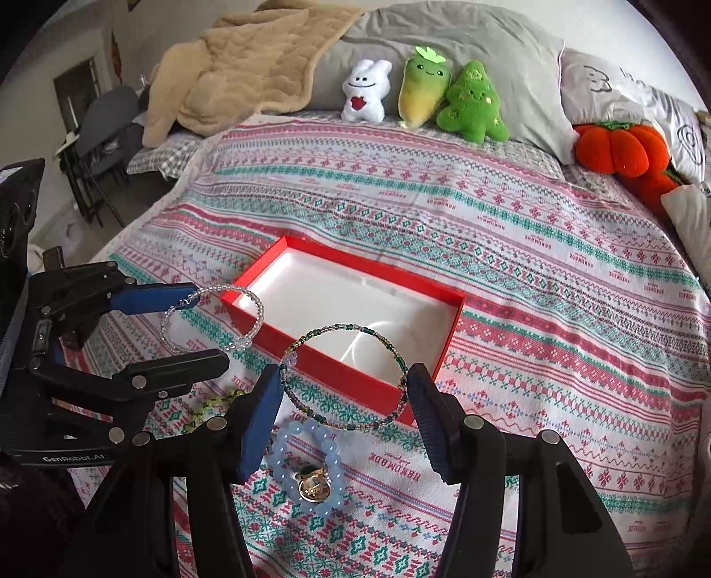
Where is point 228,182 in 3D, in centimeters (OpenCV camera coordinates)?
(-21.8, -21.6, 43.2)

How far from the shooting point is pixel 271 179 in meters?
0.436

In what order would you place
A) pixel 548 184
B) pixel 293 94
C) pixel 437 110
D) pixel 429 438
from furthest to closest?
pixel 293 94 > pixel 437 110 > pixel 548 184 > pixel 429 438

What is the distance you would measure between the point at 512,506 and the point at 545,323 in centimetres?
17.6

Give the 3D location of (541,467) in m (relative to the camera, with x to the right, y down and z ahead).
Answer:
(0.051, 0.043, 0.048)

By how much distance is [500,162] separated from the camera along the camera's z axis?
0.356m

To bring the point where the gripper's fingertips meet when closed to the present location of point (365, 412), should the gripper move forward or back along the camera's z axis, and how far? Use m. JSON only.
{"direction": "forward", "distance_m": 0.072}

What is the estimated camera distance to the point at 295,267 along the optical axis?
260 mm

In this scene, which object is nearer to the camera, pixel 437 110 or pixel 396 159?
pixel 396 159

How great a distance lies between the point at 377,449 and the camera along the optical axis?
178 mm

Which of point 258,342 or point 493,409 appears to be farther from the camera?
point 258,342

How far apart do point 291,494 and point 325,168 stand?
452 millimetres

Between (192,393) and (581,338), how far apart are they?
0.392 meters

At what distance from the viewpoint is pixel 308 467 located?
0.582 ft

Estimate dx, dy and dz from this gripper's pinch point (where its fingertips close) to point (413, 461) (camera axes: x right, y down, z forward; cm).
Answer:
(4.7, 8.0, 3.9)

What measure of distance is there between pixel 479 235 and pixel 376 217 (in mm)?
131

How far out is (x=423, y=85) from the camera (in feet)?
1.491

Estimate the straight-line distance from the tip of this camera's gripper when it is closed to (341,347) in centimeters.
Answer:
7.5

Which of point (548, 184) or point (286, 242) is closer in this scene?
point (286, 242)

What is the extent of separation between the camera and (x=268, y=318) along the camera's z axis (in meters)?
0.225

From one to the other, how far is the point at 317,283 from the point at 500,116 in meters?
0.623

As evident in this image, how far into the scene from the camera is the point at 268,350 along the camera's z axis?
0.777ft

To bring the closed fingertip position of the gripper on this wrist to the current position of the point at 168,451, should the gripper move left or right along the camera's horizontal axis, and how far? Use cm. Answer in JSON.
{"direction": "left", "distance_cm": 5.4}

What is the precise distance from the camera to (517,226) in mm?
308

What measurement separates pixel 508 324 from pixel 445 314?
8.4cm

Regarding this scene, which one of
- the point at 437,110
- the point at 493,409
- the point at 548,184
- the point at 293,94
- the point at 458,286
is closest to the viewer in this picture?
the point at 493,409

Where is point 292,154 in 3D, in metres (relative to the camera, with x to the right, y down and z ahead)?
(-0.107, -0.282, 0.465)
